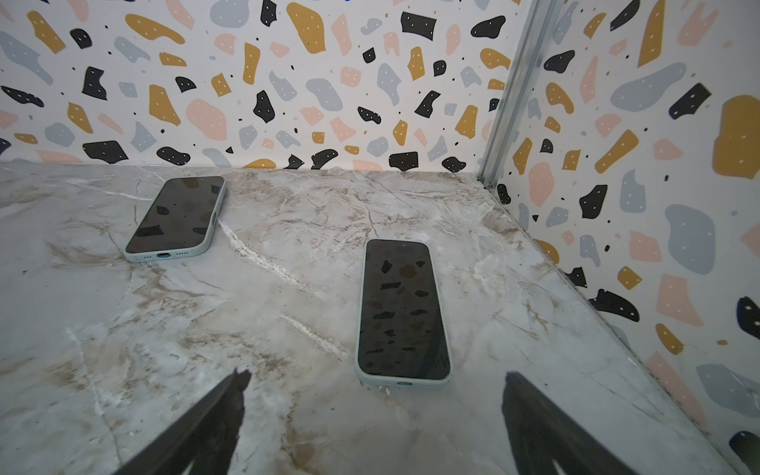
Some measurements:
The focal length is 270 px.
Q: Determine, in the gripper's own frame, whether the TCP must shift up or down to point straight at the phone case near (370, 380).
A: down
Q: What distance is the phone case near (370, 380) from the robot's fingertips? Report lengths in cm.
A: 10.7 centimeters
